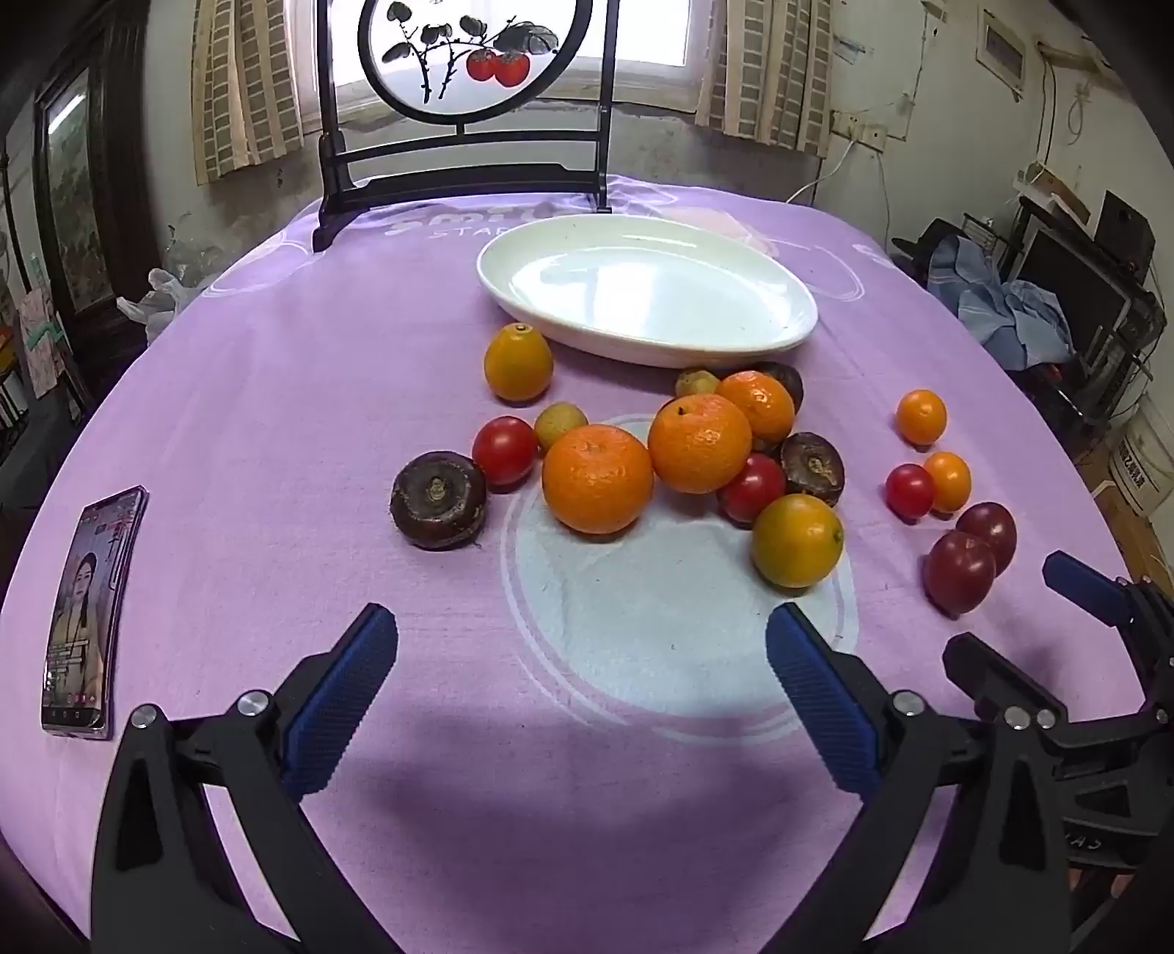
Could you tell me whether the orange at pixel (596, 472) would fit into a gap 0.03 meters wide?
nope
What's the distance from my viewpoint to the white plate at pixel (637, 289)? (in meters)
Roughly 0.332 meters from the viewpoint.
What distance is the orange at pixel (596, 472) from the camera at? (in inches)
It's roughly 6.7 inches from the lens.
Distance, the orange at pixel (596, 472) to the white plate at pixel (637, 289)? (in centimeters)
Approximately 22.4 centimeters.
